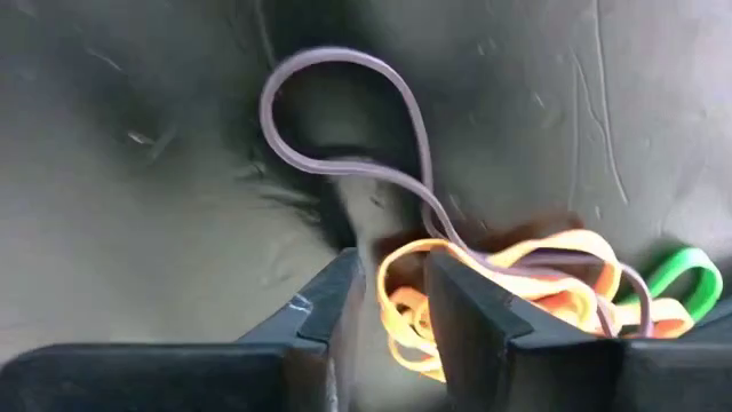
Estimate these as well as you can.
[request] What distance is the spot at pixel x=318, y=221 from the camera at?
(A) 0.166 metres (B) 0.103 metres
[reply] (B) 0.103 metres
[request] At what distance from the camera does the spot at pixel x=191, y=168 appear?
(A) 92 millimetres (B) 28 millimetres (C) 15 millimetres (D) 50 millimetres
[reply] (A) 92 millimetres
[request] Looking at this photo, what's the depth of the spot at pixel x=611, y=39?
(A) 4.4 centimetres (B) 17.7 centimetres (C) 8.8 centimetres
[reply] (C) 8.8 centimetres
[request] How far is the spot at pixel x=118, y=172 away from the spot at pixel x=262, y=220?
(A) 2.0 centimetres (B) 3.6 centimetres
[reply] (B) 3.6 centimetres
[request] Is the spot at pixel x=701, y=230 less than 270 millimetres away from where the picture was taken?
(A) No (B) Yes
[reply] (B) Yes
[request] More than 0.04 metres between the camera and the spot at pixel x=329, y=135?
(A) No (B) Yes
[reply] (B) Yes
